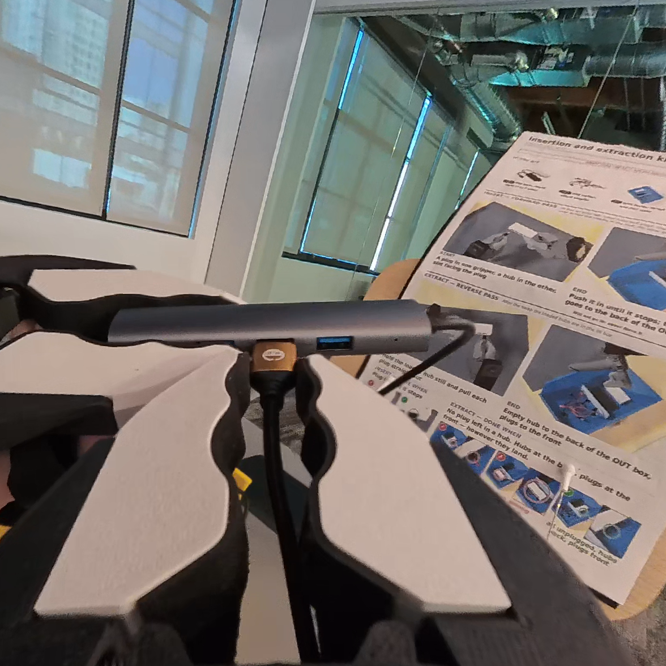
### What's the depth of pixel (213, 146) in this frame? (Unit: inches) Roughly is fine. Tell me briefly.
Pixel (213, 146) has a depth from the camera of 133 inches.

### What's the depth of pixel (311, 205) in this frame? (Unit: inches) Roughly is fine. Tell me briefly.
Pixel (311, 205) has a depth from the camera of 183 inches.

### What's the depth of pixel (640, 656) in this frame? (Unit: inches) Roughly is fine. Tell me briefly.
Pixel (640, 656) has a depth from the camera of 64 inches.

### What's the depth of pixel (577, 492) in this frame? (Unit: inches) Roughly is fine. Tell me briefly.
Pixel (577, 492) has a depth from the camera of 15 inches.

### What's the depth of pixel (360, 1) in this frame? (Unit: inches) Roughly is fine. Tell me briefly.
Pixel (360, 1) has a depth from the camera of 124 inches.

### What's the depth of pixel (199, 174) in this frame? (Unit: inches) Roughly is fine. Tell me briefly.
Pixel (199, 174) has a depth from the camera of 136 inches.

